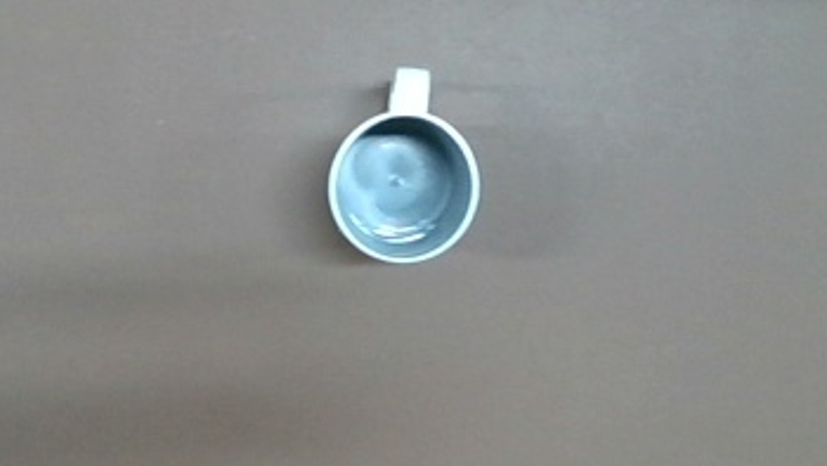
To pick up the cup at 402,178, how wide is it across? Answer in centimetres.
9.5 centimetres
